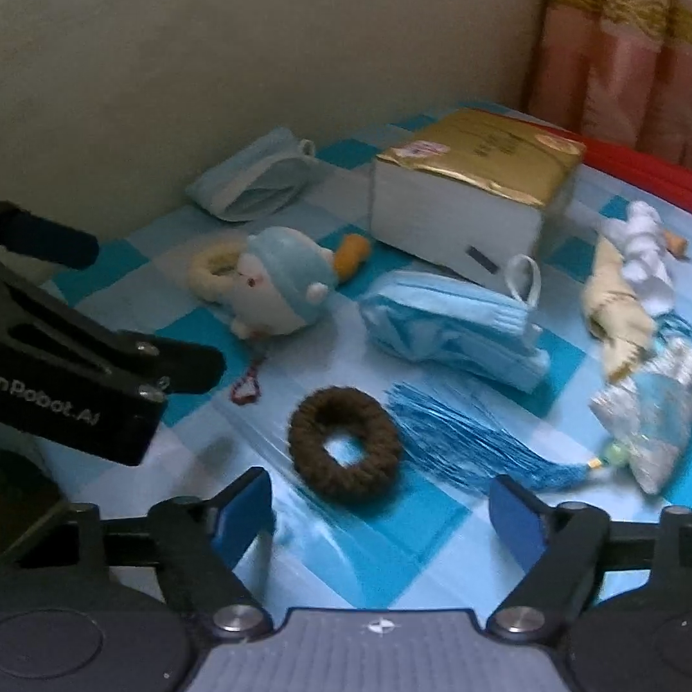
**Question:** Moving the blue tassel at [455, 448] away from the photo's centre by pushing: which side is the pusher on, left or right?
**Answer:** left

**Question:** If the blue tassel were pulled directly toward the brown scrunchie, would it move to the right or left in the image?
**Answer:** left

